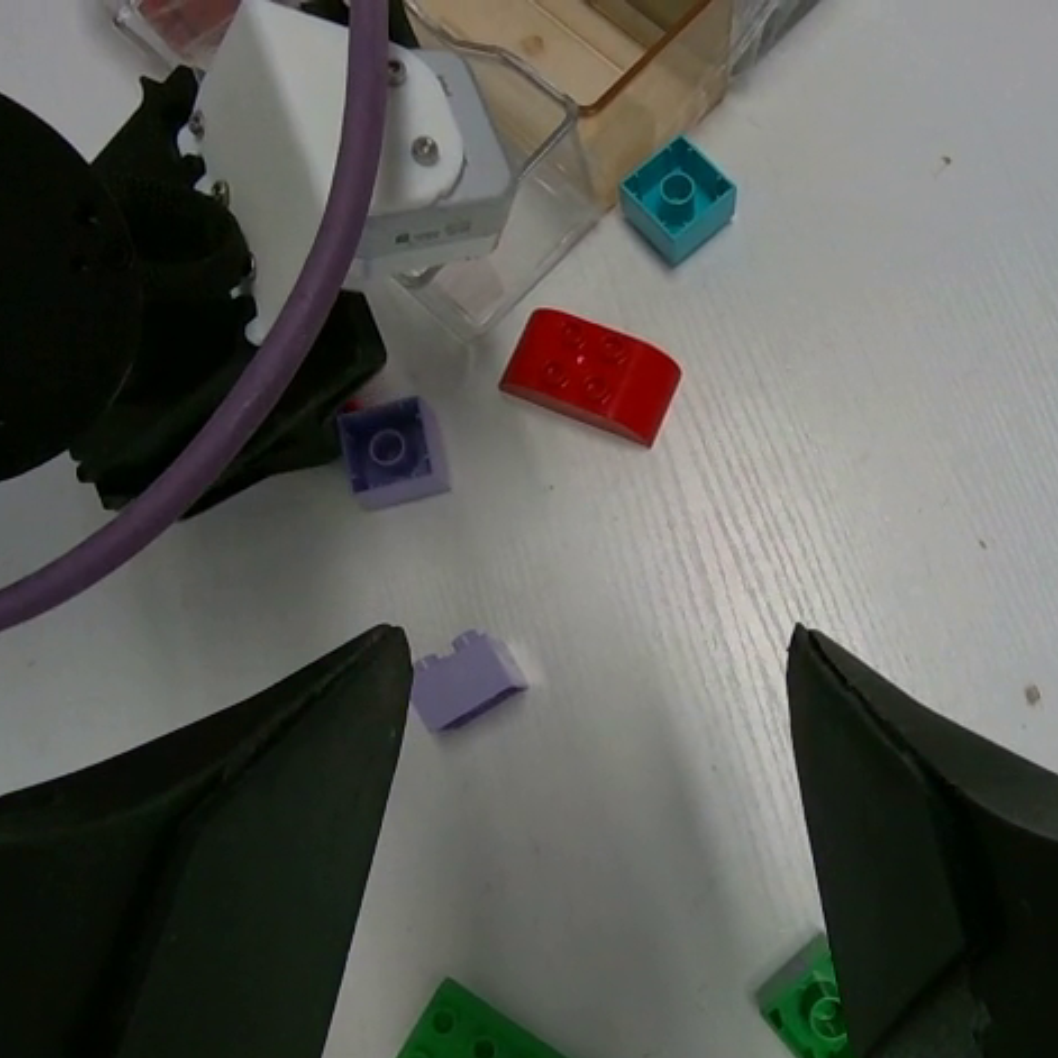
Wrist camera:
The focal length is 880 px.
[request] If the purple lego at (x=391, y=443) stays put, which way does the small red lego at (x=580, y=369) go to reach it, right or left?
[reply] Left.
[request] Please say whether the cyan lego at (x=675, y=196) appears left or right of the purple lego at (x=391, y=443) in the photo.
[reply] Right.
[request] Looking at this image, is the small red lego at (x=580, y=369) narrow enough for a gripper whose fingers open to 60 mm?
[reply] Yes.
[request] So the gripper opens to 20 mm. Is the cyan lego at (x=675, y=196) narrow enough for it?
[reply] No.
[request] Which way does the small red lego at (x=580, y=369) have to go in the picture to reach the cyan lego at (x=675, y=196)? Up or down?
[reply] Up.
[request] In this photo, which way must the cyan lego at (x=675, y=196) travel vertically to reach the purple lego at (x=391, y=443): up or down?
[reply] Down.
